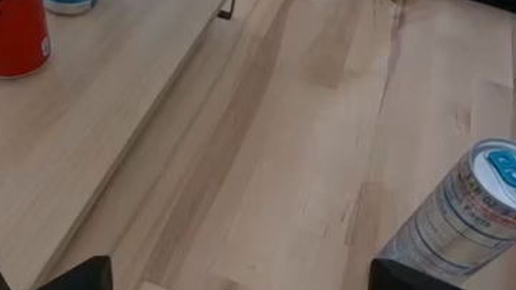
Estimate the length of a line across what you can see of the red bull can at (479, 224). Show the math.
Actual size ≈ 5.0 cm
Endpoints: (439, 184), (505, 250)
Size in the image = √((505 - 439)² + (250 - 184)²) = 93 px
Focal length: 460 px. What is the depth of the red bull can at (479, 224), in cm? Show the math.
Distance from the camera = focal length · actual size / size in the image = 460 · 5.0 / 93 = 24.7 cm
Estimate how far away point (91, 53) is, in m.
0.394
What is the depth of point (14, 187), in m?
0.310
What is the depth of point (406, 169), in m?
0.426
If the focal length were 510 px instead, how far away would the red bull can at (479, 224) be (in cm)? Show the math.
Distance from the camera = focal length · actual size / size in the image = 510 · 5.0 / 93 = 27.4 cm
